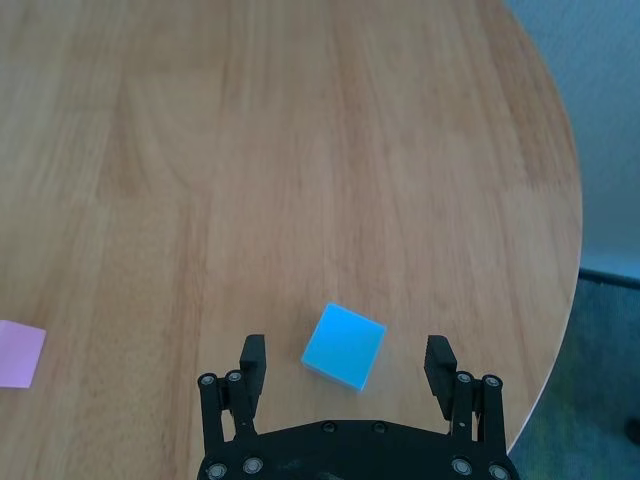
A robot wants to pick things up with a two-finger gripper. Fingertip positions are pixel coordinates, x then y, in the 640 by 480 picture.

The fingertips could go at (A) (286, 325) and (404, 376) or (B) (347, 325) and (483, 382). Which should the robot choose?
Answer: A

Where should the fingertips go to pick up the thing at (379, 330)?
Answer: [[297, 329], [391, 374]]

